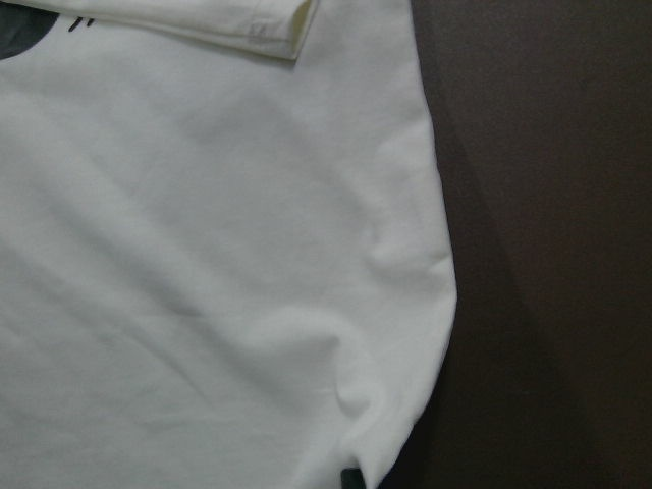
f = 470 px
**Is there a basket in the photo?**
No, there is no basket in view.

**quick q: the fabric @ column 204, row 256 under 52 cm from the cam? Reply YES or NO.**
YES

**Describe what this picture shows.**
A wrinkled white garment with a dark print at the top left lies on a dark brown surface, with a small dark tip showing at the bottom edge.

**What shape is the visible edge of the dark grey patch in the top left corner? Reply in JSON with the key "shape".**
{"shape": "curved"}

